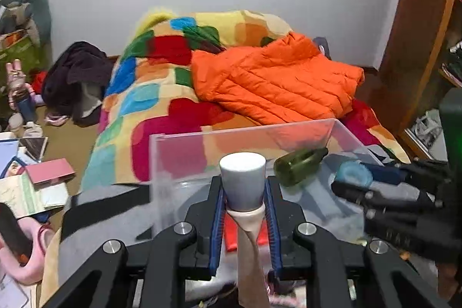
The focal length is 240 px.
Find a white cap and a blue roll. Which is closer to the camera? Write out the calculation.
White cap: at (242, 182), depth ~ 10.8 cm
Blue roll: at (352, 174), depth ~ 21.8 cm
Comparison: 10.8 < 21.8
Answer: white cap
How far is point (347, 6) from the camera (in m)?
1.793
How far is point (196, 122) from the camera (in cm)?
51.4
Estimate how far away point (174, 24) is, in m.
0.811
